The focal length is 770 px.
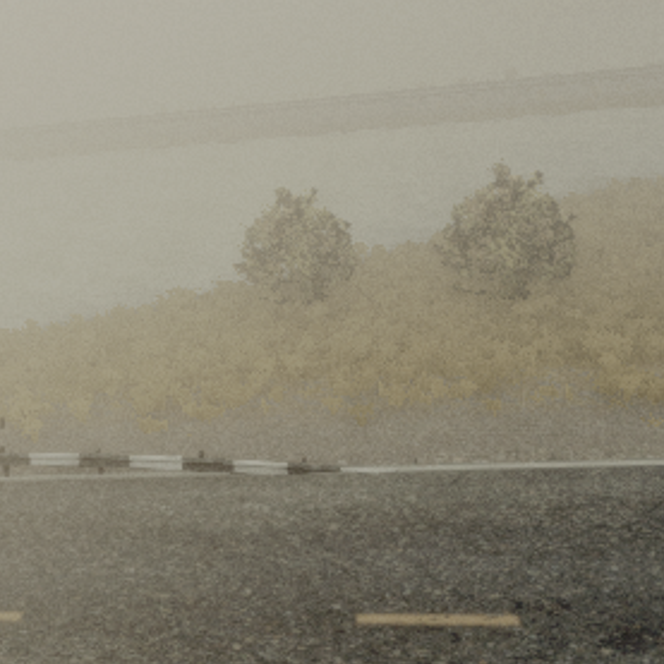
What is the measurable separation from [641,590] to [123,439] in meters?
9.95

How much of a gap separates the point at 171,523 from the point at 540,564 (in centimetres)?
605

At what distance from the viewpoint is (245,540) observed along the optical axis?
12.8 metres

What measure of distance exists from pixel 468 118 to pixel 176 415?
2767cm

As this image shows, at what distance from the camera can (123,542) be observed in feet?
42.2

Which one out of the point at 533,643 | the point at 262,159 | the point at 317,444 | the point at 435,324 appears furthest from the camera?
the point at 262,159

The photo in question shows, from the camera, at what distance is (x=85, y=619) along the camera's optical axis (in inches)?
448

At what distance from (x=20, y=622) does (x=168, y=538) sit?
8.93 ft

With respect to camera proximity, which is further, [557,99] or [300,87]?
[300,87]

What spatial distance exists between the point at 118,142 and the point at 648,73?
2745 cm

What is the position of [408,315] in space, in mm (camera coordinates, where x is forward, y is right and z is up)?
(20254, 1851, 452)

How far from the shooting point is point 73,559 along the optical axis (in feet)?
41.1

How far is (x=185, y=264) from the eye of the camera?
84.4ft

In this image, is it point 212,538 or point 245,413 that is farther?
point 245,413

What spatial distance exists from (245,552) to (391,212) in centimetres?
1829

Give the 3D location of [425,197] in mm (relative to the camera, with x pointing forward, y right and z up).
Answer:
(29745, 3349, 5114)

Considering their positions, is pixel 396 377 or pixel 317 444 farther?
pixel 396 377

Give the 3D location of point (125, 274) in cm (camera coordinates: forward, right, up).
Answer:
(2542, -711, 198)

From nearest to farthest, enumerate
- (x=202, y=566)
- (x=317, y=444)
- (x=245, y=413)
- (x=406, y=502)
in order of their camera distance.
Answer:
(x=202, y=566) < (x=406, y=502) < (x=317, y=444) < (x=245, y=413)

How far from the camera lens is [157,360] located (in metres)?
18.5
